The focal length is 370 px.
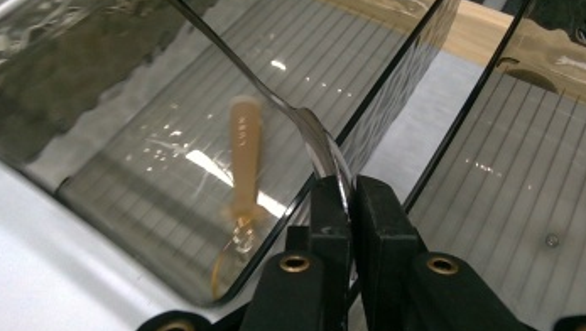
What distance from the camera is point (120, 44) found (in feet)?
0.73

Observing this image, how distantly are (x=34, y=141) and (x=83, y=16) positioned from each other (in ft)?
0.28

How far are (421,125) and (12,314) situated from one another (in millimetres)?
255

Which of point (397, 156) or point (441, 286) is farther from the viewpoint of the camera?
point (397, 156)

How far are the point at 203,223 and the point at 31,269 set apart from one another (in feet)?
0.31

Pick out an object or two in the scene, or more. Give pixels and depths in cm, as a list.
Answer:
- thin metal utensil (274,102): 25.1 cm
- tan spoon (242,166): 22.9 cm

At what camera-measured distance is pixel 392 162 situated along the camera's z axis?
0.23 metres

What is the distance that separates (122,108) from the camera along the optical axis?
0.25 meters

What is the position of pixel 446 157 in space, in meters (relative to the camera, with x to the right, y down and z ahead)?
(0.096, -0.005, 0.224)

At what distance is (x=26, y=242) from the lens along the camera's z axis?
0.696ft

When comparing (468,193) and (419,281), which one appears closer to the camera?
(419,281)

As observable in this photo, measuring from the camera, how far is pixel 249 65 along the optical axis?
274mm

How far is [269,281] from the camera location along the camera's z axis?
6.5cm

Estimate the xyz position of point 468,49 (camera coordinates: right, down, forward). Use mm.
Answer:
(130, -85, 266)

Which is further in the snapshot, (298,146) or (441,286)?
(298,146)

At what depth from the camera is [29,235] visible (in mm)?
215

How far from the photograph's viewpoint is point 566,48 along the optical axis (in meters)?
0.24

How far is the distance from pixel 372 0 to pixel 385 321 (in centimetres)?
27.6
